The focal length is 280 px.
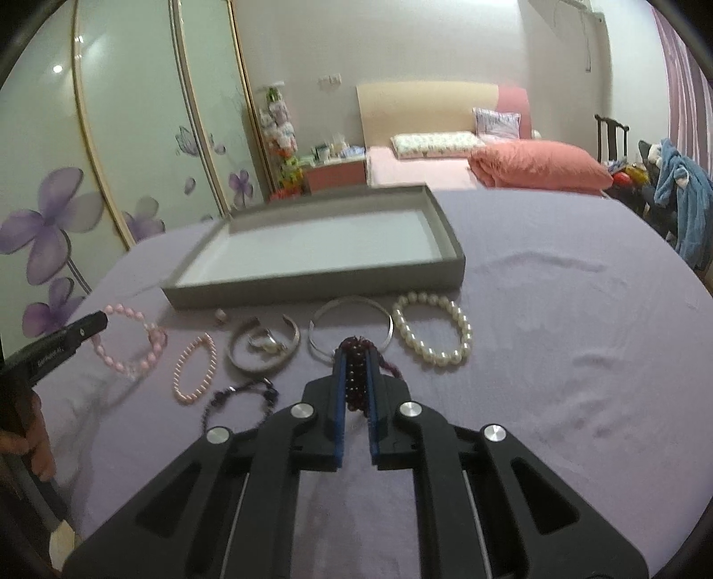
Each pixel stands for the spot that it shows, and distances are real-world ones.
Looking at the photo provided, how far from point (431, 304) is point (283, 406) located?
0.15 m

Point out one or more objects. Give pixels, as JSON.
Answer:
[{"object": "white pearl bracelet", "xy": [432, 330]}, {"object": "thin silver bangle", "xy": [352, 332]}, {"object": "dark red bead bracelet", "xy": [355, 379]}]

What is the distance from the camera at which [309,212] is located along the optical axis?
1.318 ft

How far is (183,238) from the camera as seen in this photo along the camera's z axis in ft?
1.51

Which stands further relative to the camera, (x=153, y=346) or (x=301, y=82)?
(x=301, y=82)

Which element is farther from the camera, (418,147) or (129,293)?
(418,147)

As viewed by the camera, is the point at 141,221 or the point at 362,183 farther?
the point at 362,183

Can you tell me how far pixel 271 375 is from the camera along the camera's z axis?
0.650 feet

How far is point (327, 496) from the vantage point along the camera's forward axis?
0.12m

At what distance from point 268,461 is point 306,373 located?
14.4 cm

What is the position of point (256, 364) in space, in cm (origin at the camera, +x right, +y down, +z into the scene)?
(-8.0, 6.0, 20.7)

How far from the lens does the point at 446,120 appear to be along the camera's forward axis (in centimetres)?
177.2

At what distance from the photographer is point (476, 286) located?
24.0 cm

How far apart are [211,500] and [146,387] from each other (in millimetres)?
234

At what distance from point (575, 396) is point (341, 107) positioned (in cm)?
230.1

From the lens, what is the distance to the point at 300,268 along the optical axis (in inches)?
11.87

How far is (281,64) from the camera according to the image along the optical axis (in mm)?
1575

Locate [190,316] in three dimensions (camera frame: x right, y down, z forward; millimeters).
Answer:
(-184, 29, 266)
